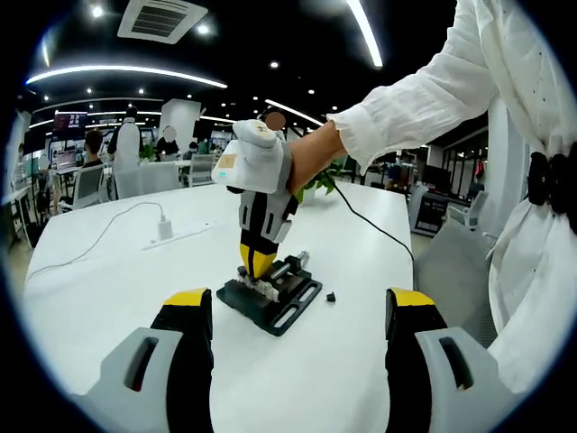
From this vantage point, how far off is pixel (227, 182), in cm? 18.2cm
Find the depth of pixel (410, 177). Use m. 4.026m
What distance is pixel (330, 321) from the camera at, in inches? 10.4in
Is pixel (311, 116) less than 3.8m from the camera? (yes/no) no
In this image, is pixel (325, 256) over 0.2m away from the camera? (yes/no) yes
